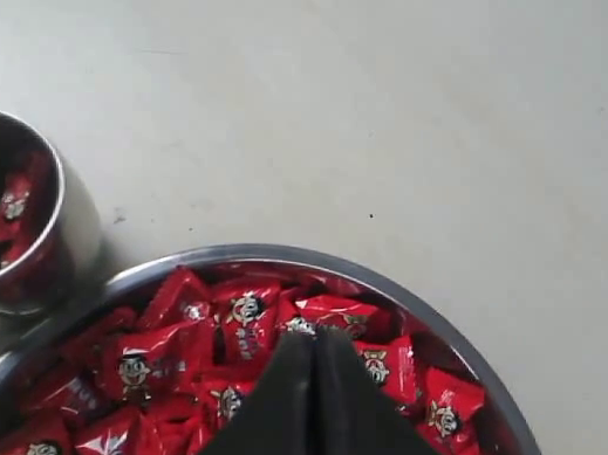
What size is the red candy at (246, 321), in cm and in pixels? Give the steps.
Actual size ≈ 3.2 cm
Edges: (246, 280), (246, 362)
Size in pixels = 362 - 280 = 82 px
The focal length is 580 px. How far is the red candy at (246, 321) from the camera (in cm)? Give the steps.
Depth = focal length * actual size / size in pixels = 580 * 3.2 / 82 = 22.6 cm
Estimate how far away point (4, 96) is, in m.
0.290
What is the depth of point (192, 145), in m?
0.298
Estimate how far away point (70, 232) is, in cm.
20.7
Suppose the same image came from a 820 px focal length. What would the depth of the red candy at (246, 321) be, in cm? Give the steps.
Depth = focal length * actual size / size in pixels = 820 * 3.2 / 82 = 32.0 cm
